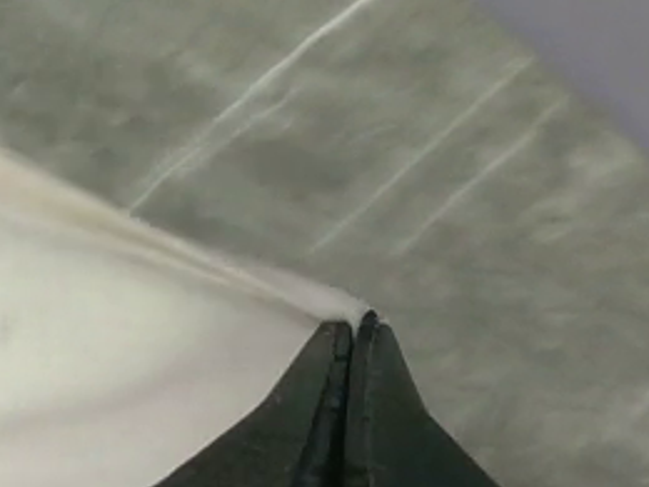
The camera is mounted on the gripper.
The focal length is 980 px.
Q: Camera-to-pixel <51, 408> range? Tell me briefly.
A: 24.0 centimetres, roughly.
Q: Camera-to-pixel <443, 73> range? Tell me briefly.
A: 28.0 centimetres, roughly.
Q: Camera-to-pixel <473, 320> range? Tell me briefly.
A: 28.9 centimetres, roughly.
